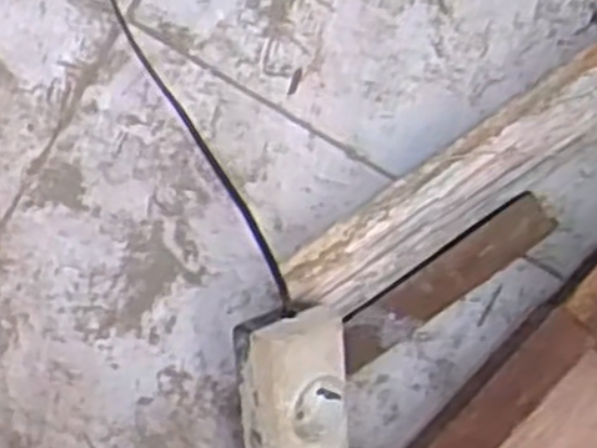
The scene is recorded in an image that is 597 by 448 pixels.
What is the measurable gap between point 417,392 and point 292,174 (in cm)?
16.7

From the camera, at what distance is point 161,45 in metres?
0.666

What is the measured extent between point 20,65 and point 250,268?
0.685 ft

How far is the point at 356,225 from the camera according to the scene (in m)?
0.633

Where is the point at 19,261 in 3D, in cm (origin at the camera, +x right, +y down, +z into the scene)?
(-18.9, 2.5, 65.8)

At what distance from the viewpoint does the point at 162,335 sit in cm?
65.9

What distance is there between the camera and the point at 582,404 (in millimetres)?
655

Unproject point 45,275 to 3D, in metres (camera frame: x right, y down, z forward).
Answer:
(-0.171, 0.035, 0.658)

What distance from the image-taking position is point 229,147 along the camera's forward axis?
0.668 meters

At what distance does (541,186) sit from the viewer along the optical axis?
651 mm

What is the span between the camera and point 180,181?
664 mm

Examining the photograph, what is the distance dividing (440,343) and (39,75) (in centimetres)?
32.5

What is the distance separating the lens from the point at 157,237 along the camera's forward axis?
2.166 feet

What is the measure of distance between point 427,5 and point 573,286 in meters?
0.208

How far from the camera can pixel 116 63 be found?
0.662 meters

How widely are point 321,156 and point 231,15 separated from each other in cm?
11.3

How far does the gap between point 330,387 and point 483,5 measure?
0.275 m

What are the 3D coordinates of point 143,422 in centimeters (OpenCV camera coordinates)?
(-10.5, 13.4, 65.7)
